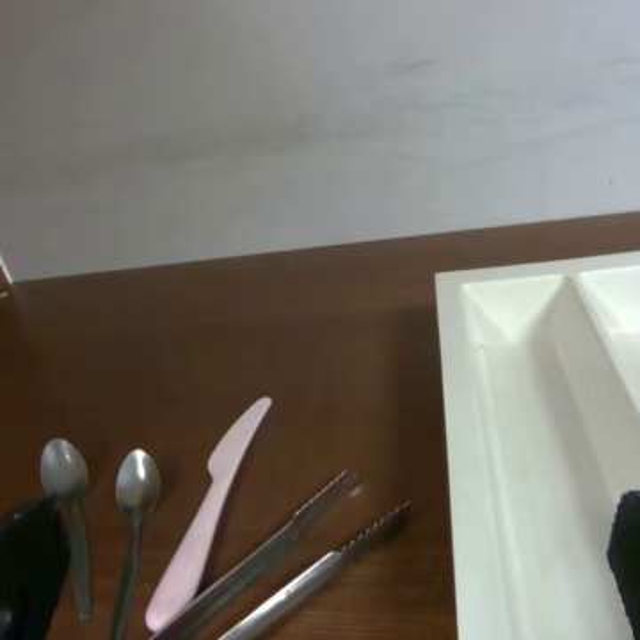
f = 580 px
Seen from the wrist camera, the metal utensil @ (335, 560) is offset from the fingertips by 4 millimetres left.
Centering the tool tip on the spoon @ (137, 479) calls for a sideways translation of 121 millimetres left.
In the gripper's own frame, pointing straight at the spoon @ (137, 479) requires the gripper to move down.
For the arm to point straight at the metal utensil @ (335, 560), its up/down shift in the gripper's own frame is 157 millimetres down.
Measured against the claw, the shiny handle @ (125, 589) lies left.
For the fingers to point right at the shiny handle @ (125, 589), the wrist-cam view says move down.
